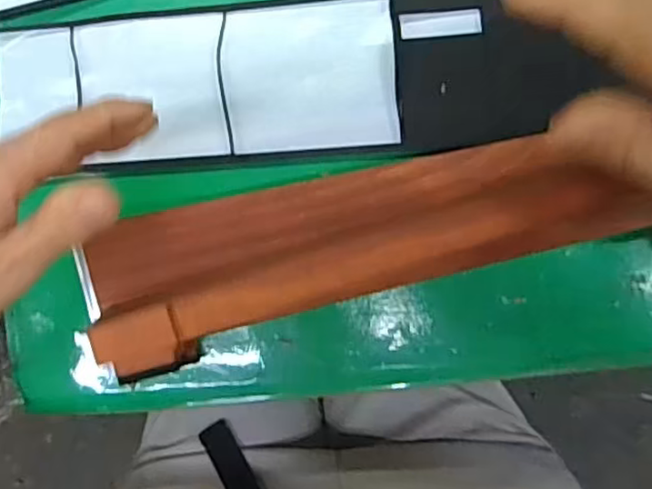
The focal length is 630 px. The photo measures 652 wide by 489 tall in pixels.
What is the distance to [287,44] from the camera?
37.4 centimetres

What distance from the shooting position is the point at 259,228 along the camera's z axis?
31.6 cm

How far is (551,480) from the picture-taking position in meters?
0.518

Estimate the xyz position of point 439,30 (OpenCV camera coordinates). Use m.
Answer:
(0.061, -0.124, 0.370)

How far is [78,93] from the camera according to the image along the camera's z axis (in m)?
0.362

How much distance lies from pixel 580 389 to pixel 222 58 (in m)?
0.881

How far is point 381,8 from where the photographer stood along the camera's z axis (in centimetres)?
37.5

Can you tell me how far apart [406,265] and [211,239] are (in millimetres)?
103

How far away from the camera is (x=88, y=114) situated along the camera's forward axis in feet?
0.711

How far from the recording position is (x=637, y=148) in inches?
8.40

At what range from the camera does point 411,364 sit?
391mm

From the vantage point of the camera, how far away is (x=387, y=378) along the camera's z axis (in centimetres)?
39.4

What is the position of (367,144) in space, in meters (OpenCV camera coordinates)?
(0.021, -0.061, 0.381)

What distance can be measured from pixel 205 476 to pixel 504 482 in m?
0.217

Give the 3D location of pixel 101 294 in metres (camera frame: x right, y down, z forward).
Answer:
(-0.116, 0.025, 0.309)
